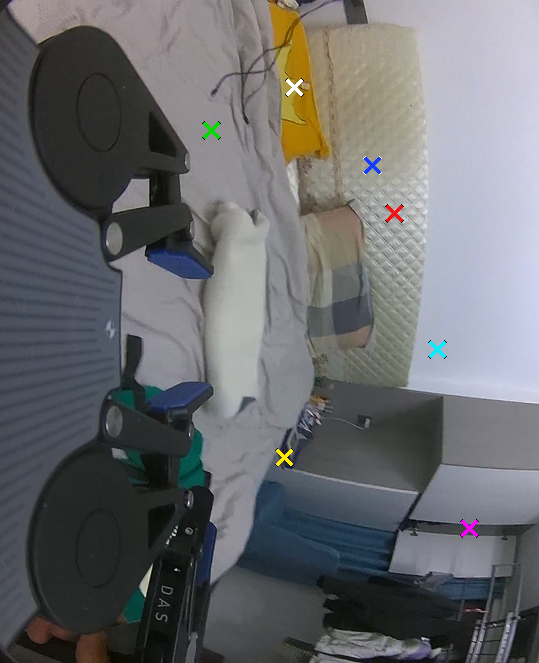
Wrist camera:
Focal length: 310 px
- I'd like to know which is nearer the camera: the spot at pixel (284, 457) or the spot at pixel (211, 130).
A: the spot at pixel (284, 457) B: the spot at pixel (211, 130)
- B
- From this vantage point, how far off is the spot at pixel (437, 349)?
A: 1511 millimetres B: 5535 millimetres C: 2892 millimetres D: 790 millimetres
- A
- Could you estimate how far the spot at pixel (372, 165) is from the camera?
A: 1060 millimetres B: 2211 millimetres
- A
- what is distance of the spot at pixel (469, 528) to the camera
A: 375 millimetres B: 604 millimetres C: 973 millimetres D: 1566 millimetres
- D
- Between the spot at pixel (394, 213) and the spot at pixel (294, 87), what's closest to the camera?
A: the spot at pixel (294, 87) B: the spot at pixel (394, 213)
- A
